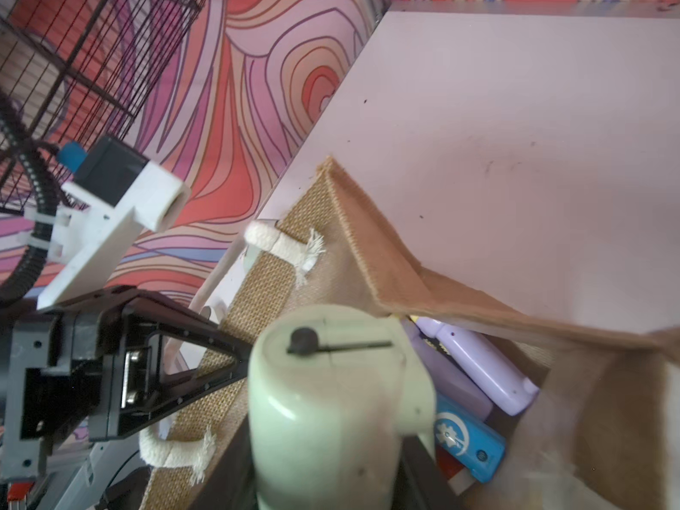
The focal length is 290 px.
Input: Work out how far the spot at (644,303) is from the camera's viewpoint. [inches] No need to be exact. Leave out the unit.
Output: 11
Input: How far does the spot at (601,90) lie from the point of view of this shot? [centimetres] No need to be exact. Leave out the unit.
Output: 35
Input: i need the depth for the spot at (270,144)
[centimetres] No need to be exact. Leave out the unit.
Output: 56
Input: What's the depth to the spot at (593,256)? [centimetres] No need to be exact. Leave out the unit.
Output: 30
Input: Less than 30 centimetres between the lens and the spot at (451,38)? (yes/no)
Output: No.
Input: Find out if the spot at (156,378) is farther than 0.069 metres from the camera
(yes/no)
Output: Yes.
